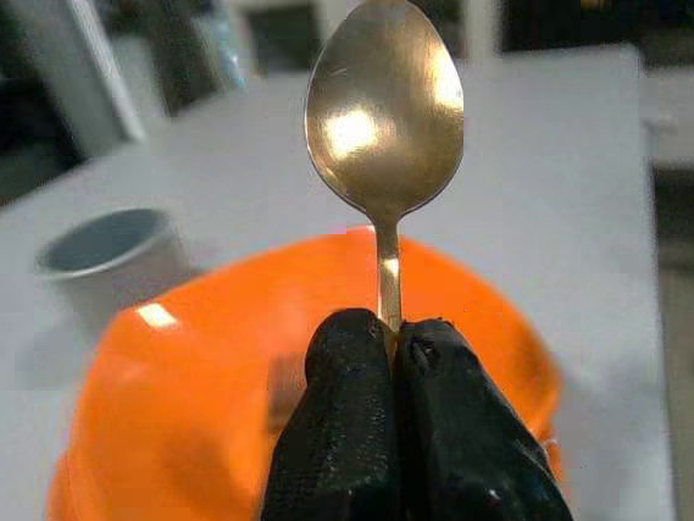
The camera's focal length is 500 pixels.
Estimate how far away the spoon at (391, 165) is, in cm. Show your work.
Real size ≈ 3.4 cm
Edges: (314, 165), (459, 165)
Apparent size = 459 − 314 = 145 px
Distance from the camera = focal length × real size / apparent size = 500 × 3.4 / 145 = 11.7 cm
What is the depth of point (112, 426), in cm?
20.0
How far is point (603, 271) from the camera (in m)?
0.311
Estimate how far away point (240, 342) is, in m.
0.251
